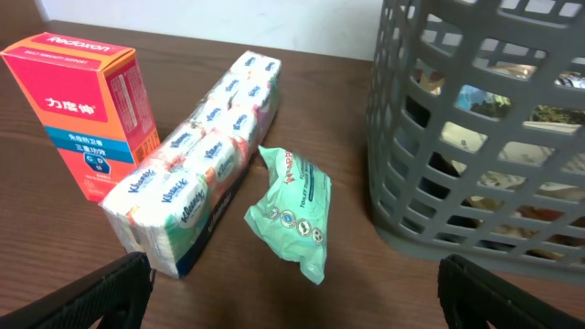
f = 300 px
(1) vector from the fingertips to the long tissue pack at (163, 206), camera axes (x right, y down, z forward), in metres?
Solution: [-0.088, -0.006, 0.104]
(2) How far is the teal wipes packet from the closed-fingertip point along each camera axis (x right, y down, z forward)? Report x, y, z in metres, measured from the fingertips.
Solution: [-0.006, 0.007, 0.133]
